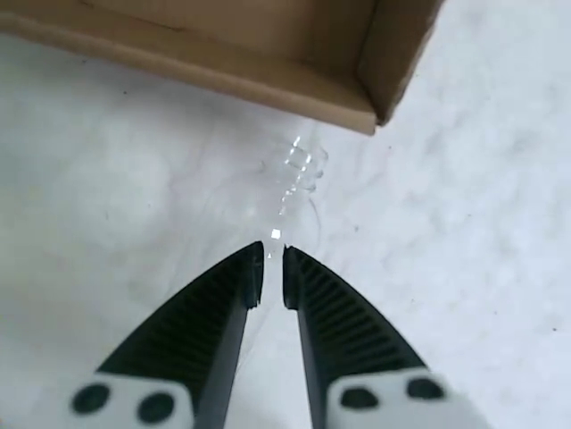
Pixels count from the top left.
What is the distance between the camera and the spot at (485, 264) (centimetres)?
~17.1 cm

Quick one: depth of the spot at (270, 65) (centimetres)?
~12.2 cm

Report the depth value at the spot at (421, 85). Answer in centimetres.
~14.4 cm

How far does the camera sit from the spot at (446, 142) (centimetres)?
~15.1 cm

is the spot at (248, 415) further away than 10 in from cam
no

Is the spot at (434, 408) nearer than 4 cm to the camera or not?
no

